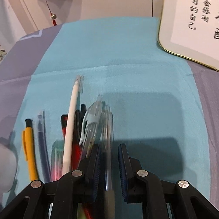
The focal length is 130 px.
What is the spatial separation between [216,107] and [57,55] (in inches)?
10.40

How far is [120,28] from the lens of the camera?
0.758ft

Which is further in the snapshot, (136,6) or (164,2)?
(136,6)

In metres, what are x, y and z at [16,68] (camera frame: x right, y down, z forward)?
(-0.198, -0.090, 0.226)

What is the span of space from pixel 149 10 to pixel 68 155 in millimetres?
529

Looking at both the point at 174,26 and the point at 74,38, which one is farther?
the point at 74,38

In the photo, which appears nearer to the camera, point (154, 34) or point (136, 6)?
point (154, 34)

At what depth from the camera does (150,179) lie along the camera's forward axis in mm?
67

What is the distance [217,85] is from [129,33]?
0.173 meters

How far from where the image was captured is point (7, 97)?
18.9 centimetres

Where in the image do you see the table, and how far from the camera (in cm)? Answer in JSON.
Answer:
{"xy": [133, 55], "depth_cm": 18.8}

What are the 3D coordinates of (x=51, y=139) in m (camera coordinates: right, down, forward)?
(-0.066, 0.035, 0.142)

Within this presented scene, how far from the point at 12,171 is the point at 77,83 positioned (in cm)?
14.7

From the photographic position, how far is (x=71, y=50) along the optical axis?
21.5 centimetres

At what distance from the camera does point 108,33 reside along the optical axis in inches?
8.89

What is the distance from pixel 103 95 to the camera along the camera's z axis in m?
0.161

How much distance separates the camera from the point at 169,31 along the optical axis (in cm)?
16.2

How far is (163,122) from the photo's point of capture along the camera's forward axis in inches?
5.34
